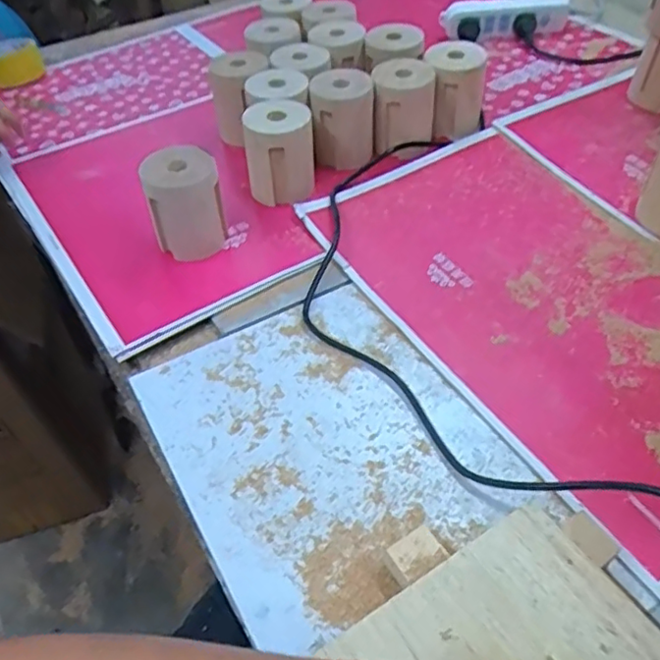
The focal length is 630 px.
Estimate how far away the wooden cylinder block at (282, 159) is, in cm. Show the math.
Edges: (274, 100), (286, 204)
Physical span ≈ 12.3 cm
Span in pixels = √((286 - 274)² + (204 - 100)²) = 105 px
Depth = focal length · physical span / span in pixels = 630 · 12.3 / 105 = 73.8 cm
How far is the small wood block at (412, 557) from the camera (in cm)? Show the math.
Edges: (390, 572), (437, 539)
Physical span ≈ 4.2 cm
Span in pixels = √((437 - 390)² + (572 - 539)²) = 57 px
Depth = focal length · physical span / span in pixels = 630 · 4.2 / 57 = 46.4 cm
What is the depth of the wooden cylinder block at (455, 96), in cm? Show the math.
Edges: (455, 40), (455, 140)
Physical span ≈ 13.3 cm
Span in pixels = 140 - 40 = 100 px
Depth = focal length · physical span / span in pixels = 630 · 13.3 / 100 = 83.8 cm
